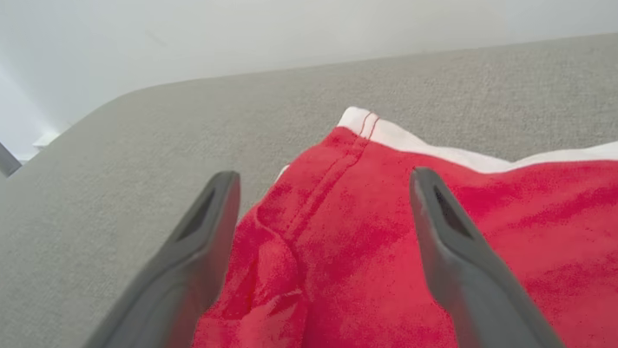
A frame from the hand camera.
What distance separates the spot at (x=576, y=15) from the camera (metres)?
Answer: ~0.428 m
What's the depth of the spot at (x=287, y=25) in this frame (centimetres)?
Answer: ~60.0 cm
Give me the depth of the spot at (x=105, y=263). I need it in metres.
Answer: ~0.314 m
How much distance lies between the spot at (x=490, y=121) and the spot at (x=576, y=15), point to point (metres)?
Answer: ~0.268 m
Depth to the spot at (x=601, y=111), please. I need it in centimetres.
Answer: ~23.7 cm
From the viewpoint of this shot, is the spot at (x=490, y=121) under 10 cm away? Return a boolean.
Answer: false
